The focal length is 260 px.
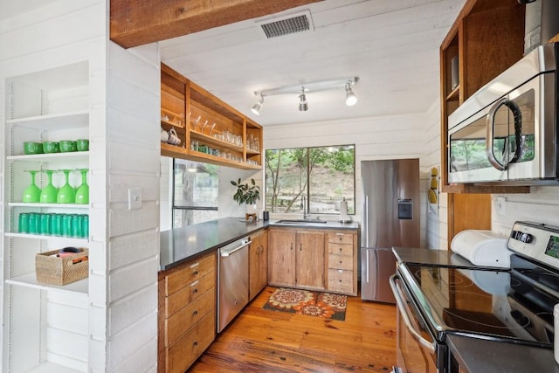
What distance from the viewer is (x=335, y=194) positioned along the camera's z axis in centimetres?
380

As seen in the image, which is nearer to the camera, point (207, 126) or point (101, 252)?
point (101, 252)

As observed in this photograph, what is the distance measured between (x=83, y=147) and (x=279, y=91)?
5.49ft

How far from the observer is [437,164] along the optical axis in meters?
2.91

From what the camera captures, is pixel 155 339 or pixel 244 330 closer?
pixel 155 339

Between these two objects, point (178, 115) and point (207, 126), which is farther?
point (207, 126)

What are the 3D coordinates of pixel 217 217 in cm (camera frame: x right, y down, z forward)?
(-104, 53, 429)

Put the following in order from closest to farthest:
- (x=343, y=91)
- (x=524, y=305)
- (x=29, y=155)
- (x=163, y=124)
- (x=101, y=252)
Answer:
(x=524, y=305) < (x=101, y=252) < (x=29, y=155) < (x=163, y=124) < (x=343, y=91)

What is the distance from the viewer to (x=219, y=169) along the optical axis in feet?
13.6

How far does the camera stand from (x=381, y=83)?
7.79 ft

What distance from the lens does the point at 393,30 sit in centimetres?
158

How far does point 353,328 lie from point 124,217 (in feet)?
7.34

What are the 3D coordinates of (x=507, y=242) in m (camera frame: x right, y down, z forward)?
(1.26, 0.31, 1.42)

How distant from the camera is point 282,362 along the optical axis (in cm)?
198

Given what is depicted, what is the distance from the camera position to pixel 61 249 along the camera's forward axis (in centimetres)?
168

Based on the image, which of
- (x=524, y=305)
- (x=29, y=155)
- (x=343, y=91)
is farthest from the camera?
(x=343, y=91)

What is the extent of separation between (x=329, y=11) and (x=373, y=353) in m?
2.46

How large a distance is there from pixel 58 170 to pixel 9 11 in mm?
943

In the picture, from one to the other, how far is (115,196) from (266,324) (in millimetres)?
1901

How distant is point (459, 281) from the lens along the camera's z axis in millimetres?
1247

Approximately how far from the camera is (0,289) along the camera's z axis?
1552 millimetres

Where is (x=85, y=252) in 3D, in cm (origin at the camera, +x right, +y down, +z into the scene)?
(-118, 40, 156)

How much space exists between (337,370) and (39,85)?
2.82m
